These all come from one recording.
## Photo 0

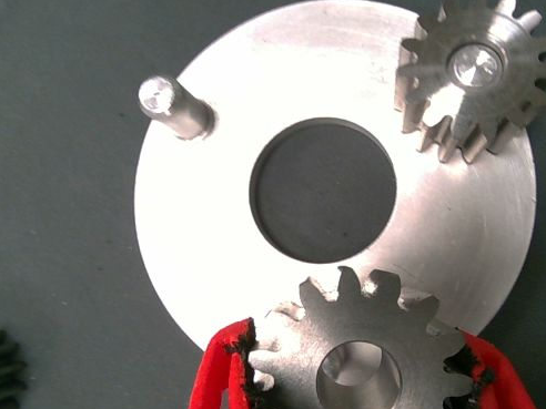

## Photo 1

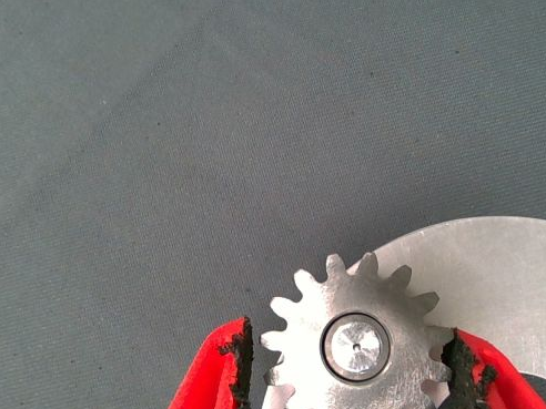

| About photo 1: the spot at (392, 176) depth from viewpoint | 13.0 cm |
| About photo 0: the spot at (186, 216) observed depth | 14.9 cm |
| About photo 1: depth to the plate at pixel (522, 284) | 10.6 cm |
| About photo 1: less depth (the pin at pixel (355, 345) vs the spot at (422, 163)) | The pin at pixel (355, 345) |
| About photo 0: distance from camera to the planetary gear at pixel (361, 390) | 8.2 cm |
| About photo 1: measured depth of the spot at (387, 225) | 12.6 cm |
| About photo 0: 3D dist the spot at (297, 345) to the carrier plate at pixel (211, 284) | 7.3 cm |
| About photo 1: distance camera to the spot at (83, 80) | 15.4 cm |
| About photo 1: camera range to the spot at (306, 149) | 13.6 cm |
